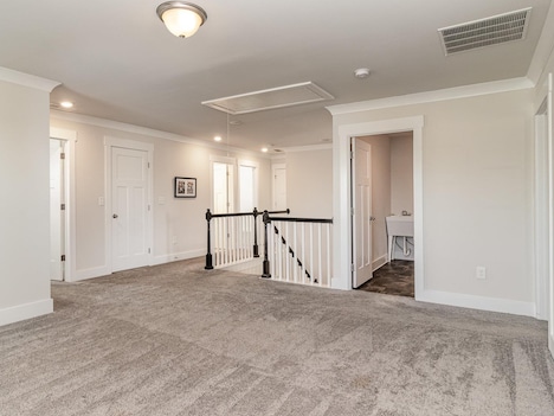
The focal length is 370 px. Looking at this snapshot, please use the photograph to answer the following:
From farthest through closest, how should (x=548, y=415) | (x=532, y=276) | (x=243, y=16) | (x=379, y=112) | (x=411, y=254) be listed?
(x=411, y=254) → (x=379, y=112) → (x=532, y=276) → (x=243, y=16) → (x=548, y=415)

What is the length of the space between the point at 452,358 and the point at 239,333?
5.18 feet

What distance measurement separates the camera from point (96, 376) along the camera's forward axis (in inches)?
88.1

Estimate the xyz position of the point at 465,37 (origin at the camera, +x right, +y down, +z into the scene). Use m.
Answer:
(1.37, -1.25, 2.86)

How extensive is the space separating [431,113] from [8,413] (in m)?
4.48

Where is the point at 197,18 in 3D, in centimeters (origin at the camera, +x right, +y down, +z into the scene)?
(-51, -119, 230)

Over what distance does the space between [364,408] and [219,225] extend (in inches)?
197

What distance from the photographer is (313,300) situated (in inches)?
164

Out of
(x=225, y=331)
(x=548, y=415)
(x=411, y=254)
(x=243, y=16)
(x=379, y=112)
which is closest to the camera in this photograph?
(x=548, y=415)

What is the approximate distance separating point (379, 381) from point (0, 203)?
3.45 meters

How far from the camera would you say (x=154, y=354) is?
102 inches

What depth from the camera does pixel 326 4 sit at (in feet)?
7.57

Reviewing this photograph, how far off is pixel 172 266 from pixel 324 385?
4.35 m

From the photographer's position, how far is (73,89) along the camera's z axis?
380 cm

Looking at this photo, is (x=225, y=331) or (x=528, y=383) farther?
(x=225, y=331)

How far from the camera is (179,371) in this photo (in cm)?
234

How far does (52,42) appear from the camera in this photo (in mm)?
2668

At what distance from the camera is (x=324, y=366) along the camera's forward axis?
2479 mm

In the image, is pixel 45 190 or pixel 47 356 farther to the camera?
pixel 45 190

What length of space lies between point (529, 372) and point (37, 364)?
10.6ft

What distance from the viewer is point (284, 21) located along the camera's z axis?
251cm

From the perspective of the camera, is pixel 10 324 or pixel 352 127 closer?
pixel 10 324

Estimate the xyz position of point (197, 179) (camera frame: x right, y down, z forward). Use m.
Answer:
(-1.58, -0.55, 7.13)
